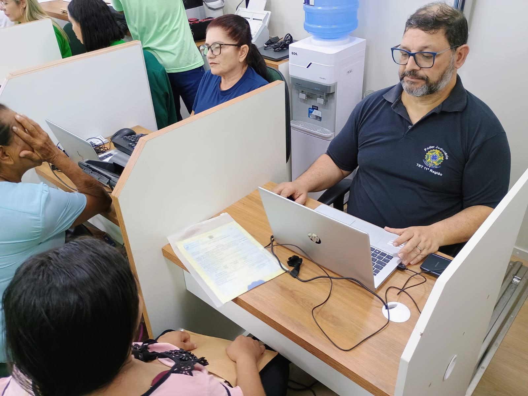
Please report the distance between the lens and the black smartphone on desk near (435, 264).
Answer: 143.3 centimetres
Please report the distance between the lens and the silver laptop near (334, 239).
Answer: 133.0 centimetres
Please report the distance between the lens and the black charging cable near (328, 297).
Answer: 138.3 centimetres
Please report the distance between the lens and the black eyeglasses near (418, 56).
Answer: 161.0 centimetres
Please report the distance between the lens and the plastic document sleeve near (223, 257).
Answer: 152.3 centimetres
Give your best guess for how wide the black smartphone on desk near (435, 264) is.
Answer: 7.2 centimetres
